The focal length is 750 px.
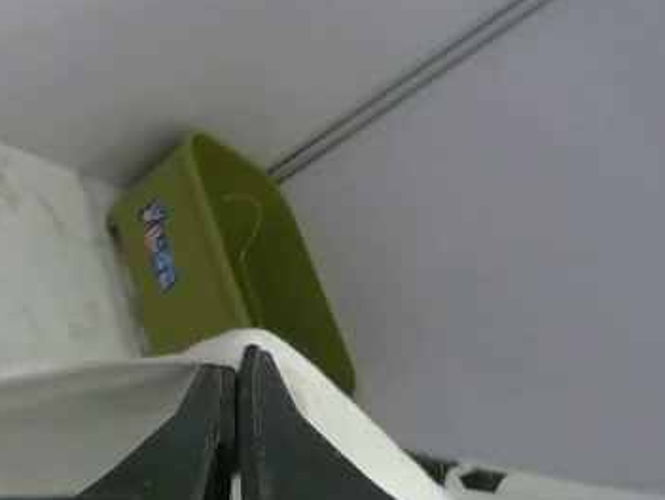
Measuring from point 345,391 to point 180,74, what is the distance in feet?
1.559

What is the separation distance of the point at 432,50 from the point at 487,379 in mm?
456

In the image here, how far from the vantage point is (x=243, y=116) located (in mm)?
1033

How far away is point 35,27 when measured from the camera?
2.504ft

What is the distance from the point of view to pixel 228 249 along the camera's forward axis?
116.0 cm

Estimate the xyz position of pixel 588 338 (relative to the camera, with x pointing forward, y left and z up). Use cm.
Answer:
(92.0, -30.2, -10.6)

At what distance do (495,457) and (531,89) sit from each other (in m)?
0.476

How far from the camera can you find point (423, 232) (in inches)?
41.16

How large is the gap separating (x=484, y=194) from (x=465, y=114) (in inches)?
4.65

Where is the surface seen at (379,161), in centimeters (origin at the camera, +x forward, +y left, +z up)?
(109.7, -6.6, 12.7)

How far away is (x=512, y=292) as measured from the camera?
97.0cm

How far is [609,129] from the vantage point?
95.9cm

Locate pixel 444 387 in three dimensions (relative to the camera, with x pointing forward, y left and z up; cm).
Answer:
(98.3, -14.3, -17.9)

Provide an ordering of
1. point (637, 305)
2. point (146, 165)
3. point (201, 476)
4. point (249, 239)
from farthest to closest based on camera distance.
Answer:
point (249, 239) > point (146, 165) > point (637, 305) > point (201, 476)

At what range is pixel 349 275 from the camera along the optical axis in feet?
3.562

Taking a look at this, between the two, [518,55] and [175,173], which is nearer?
[175,173]

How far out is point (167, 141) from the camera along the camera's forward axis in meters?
1.017

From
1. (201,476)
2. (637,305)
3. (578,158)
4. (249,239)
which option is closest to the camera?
(201,476)

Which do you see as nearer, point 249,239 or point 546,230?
point 546,230

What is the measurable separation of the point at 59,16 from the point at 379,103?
19.17 inches

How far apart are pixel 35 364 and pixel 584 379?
631mm

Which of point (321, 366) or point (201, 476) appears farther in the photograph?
point (321, 366)

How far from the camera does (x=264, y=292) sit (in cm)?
112.9
